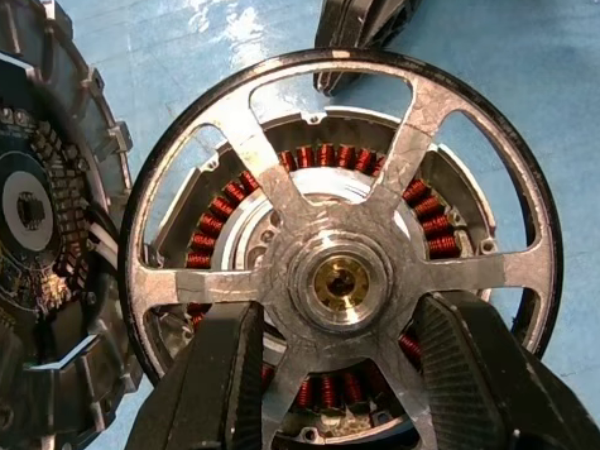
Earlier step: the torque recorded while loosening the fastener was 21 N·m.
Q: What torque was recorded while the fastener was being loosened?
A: The recorded torque was 21 N·m.
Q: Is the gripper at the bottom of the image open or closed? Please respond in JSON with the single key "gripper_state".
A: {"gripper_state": "open"}
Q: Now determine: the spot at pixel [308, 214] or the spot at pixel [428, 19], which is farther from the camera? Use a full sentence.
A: Seen from the camera, of the spot at pixel [308, 214] and the spot at pixel [428, 19] the further one is the spot at pixel [428, 19].
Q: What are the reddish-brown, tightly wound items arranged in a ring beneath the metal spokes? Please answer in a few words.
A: Copper wire coils
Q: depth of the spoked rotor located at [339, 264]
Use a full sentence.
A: From where the picture was taken, the spoked rotor located at [339, 264] is about 9.1 cm away.
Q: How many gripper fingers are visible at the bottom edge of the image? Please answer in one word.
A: Two
